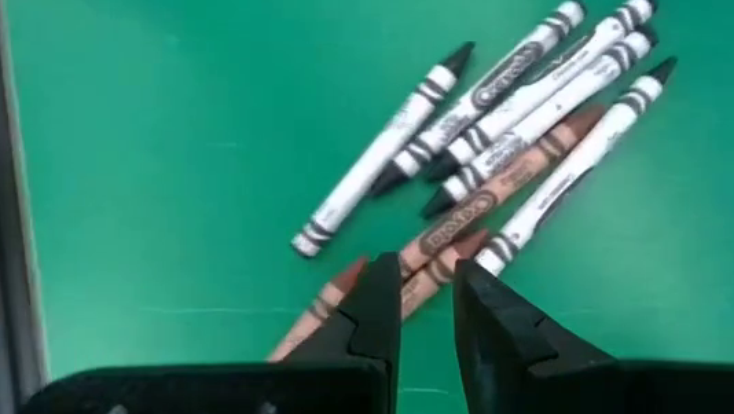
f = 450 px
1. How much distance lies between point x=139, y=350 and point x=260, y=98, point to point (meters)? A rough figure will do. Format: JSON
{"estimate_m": 0.10}
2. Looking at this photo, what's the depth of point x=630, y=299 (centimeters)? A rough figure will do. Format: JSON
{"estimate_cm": 13}
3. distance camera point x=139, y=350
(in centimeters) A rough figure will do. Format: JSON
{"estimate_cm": 17}
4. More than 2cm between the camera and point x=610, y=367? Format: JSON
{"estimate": true}
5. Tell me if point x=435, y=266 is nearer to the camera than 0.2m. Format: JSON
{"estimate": true}
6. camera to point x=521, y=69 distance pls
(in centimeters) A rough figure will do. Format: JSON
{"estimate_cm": 14}
